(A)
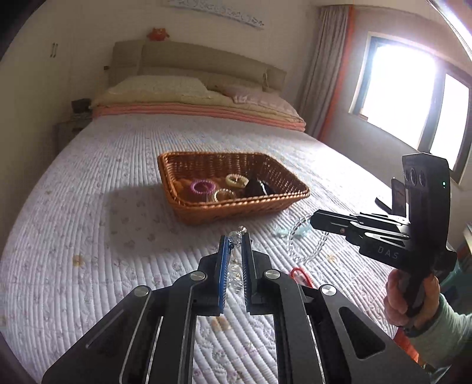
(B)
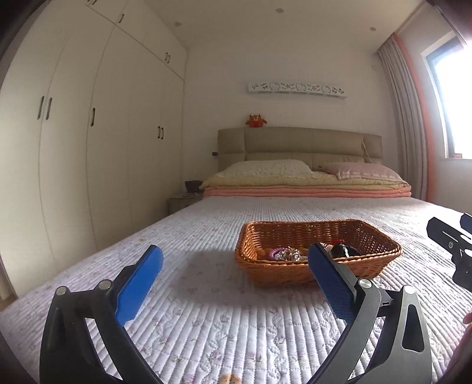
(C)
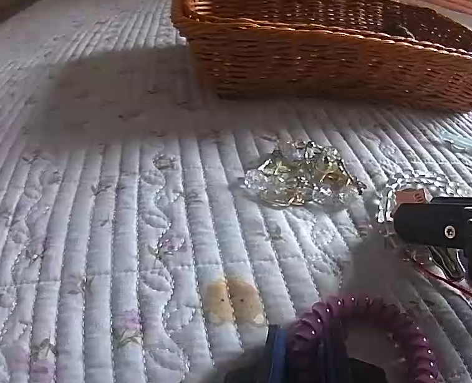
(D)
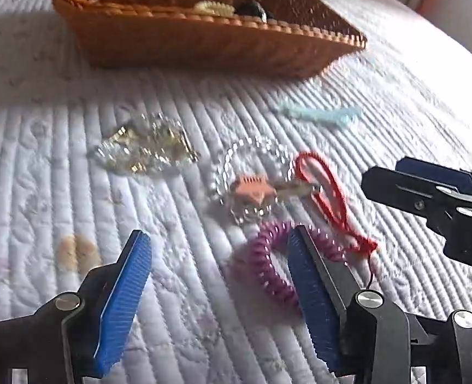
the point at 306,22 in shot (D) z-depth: 0.357 meters
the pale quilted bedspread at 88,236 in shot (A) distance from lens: 0.208 meters
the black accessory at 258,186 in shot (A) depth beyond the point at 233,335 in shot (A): 0.189 meters
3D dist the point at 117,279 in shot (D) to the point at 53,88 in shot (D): 0.188 meters
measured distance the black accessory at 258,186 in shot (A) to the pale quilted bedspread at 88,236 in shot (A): 0.317 meters
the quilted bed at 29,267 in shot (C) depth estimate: 0.144 meters
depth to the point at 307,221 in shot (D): 0.199 meters
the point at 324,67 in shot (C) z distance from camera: 0.244 meters
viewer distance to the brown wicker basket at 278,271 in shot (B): 0.223 meters
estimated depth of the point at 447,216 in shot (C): 0.136 meters
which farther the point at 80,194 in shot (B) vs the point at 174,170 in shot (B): the point at 174,170 in shot (B)
